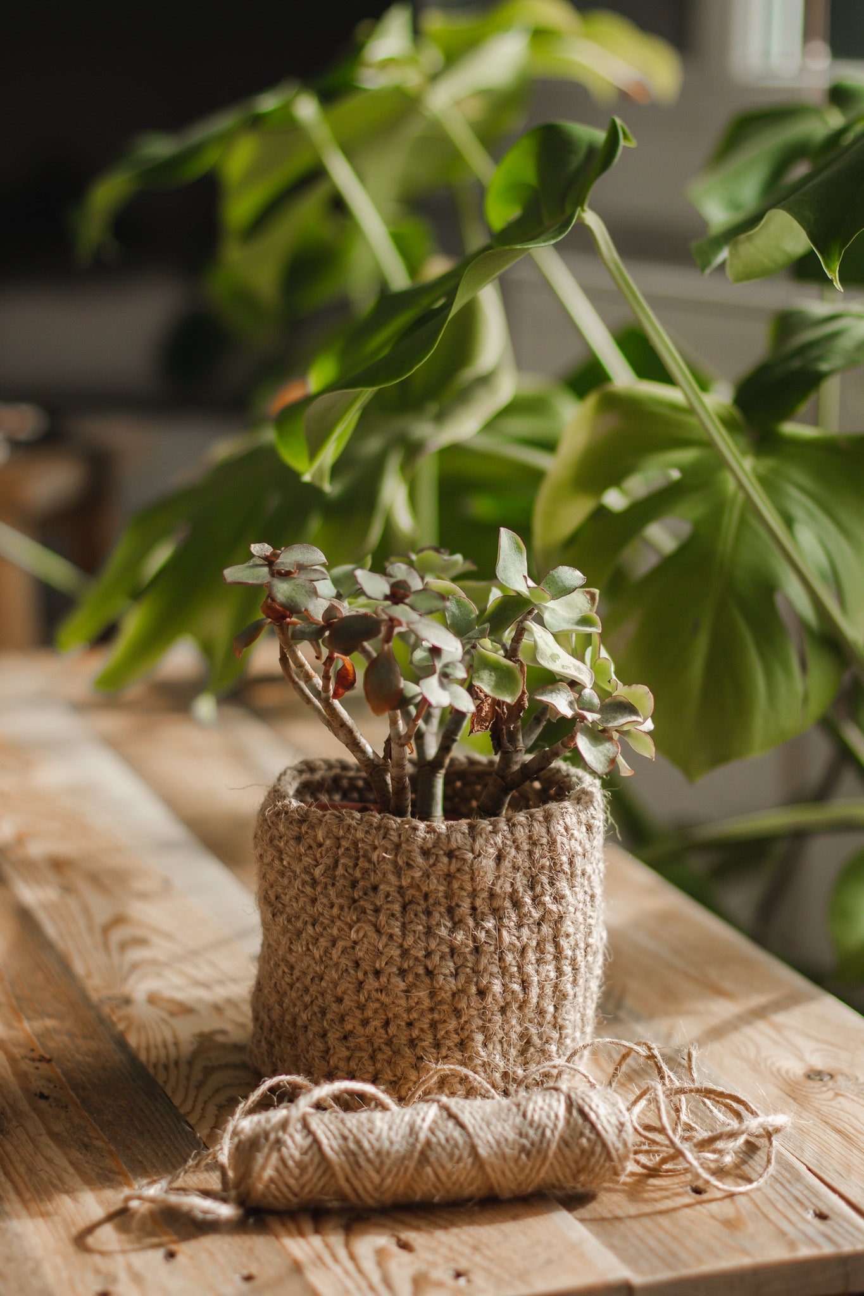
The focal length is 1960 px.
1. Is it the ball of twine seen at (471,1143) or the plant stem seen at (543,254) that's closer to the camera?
I'd say the ball of twine.
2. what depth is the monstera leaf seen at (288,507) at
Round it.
I'd say 82 centimeters.
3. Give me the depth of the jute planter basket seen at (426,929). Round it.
60 centimeters from the camera.
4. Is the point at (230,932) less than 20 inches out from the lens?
No.
